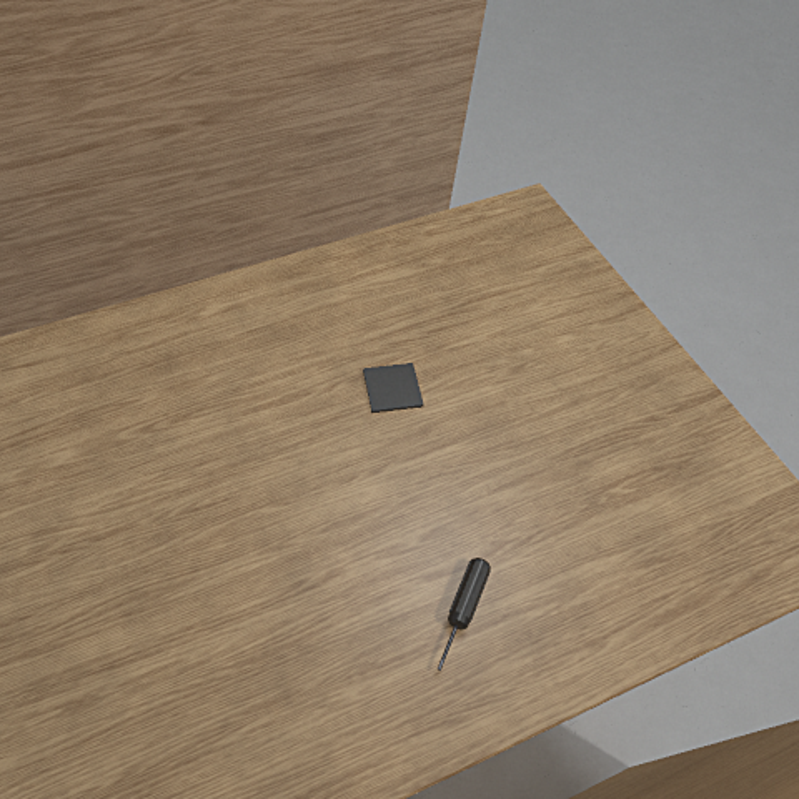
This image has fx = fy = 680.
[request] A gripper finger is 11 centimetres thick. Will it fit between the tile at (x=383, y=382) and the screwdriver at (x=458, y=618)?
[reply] yes
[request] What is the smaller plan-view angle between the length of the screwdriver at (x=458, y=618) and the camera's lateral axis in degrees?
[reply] 66
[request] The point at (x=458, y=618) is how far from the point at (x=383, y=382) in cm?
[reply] 30
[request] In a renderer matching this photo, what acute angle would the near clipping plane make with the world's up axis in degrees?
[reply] 56
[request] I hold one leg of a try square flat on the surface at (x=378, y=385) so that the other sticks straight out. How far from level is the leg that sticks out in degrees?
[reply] 90
